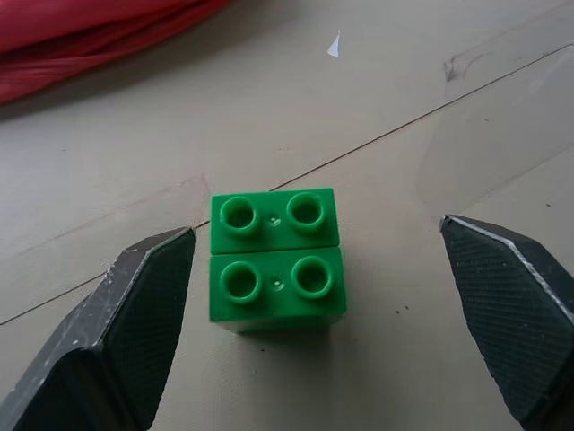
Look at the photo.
(1) how far is it the spot at pixel (5, 268) to the green cube at (275, 259)
Round it.
Solution: Roughly 4 in.
(2) So is the green cube at (275, 259) further from the camera than 2 in, would you say? Yes or no?
Solution: Yes.
(3) Compute the depth difference, the spot at pixel (140, 72) minus the spot at pixel (522, 362). Round it.
Solution: Roughly 3 in.
(4) How far is the spot at pixel (140, 72) away from the spot at pixel (471, 206)? Round it.
Solution: Roughly 6 in.
(5) Depth of the spot at pixel (242, 257) from the viewer? Round it.
Solution: Roughly 3 in.
(6) For this image, is the spot at pixel (484, 247) less than 2 in away from the camera? Yes or no?
Solution: No.
(7) Give me the range from the camera to the spot at pixel (471, 206). Round it.
Solution: Roughly 5 in.
(8) Depth reading at the spot at pixel (5, 268)? Round it.
Solution: Roughly 5 in.
